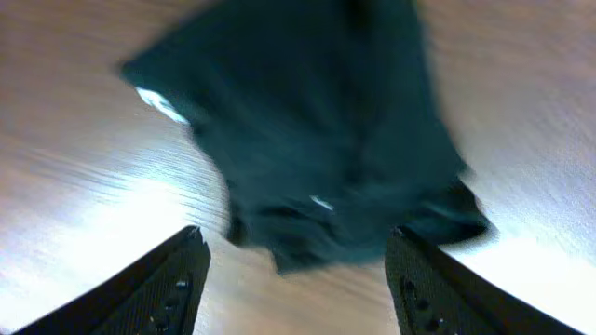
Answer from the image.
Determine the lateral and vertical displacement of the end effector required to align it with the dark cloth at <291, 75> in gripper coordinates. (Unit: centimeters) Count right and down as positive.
[-0.3, -4.6]

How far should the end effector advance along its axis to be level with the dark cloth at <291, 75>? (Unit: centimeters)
10.8

